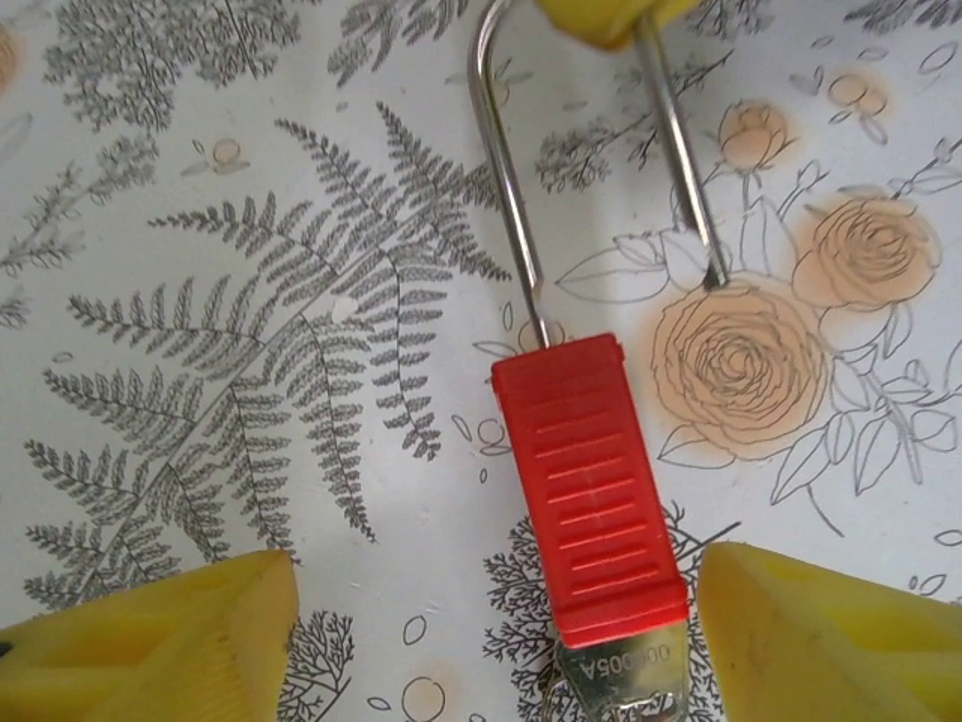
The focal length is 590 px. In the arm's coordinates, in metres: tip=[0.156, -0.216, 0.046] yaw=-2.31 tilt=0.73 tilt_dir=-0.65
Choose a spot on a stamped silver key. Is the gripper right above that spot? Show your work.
Stamped silver key: pixel (624, 673)
Going straight down, the gripper lands at: (509, 563)
Offset right in the image: about 0.022 m
Offset up in the image: about -0.022 m
Image right, in the arm's axes = (cos(yaw), sin(yaw)) = (cos(-2.31), sin(-2.31)) = (-0.674, -0.739)
Image up, in the arm's axes = (-sin(yaw), cos(yaw)) = (0.739, -0.674)
Move = offset right * image right + offset up * image up = 0.022 * (-0.674, -0.739) + (-0.022) * (0.739, -0.674) = (-0.031, -0.001) m
New position = tip + move = (0.156, -0.216) + (-0.031, -0.001) = (0.125, -0.217) m
Length of the move = sqrt((-0.031)^2 + (-0.001)^2) = 0.031 m
Lined up (within 0.02 m)? 0.031 >= 0.02, so no
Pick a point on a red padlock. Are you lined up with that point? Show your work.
Red padlock: pixel (589, 489)
Going straight down, the gripper lands at: (509, 563)
Offset right in the image: about 0.016 m
Offset up in the image: about 0.013 m
Image right, in the arm's axes = (cos(yaw), sin(yaw)) = (cos(-2.31), sin(-2.31)) = (-0.674, -0.739)
Image up, in the arm's axes = (-sin(yaw), cos(yaw)) = (0.739, -0.674)
Move = offset right * image right + offset up * image up = 0.016 * (-0.674, -0.739) + 0.013 * (0.739, -0.674) = (-0.001, -0.021) m
New position = tip + move = (0.156, -0.216) + (-0.001, -0.021) = (0.155, -0.237) m
Length of the move = sqrt((-0.001)^2 + (-0.021)^2) = 0.021 m
Lined up (within 0.02 m)? 0.021 >= 0.02, so no
